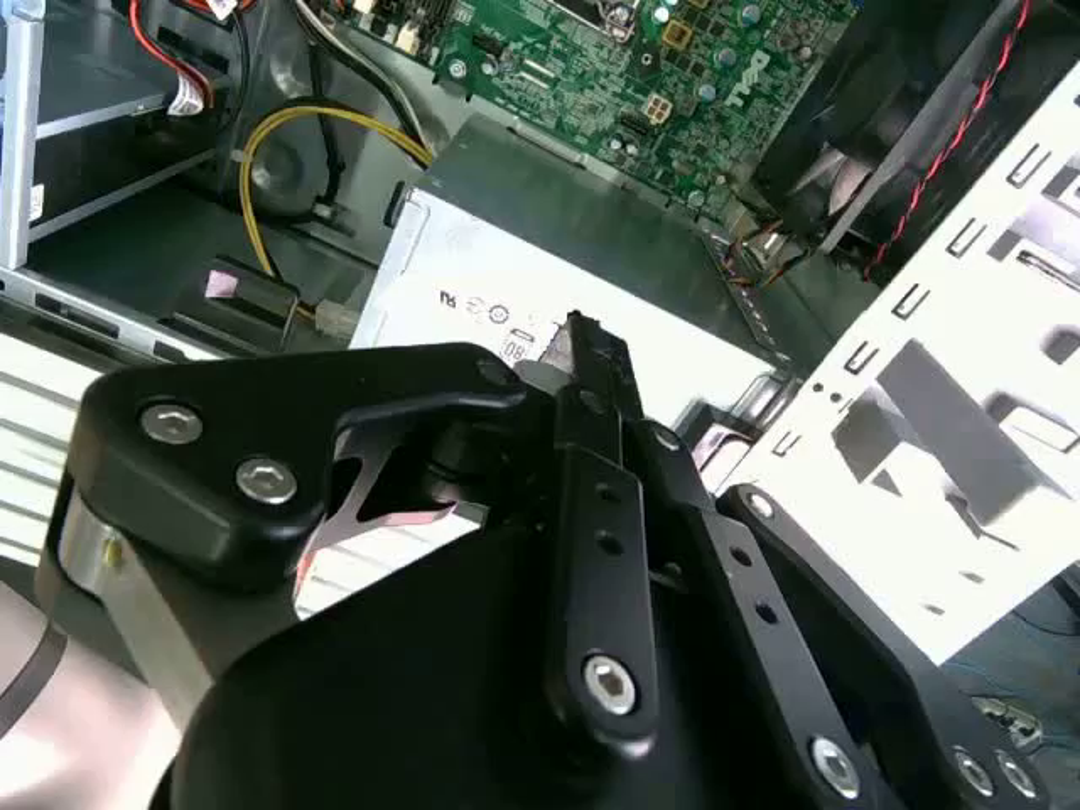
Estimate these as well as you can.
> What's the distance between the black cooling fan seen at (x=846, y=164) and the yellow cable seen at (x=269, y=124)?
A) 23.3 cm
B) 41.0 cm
A)
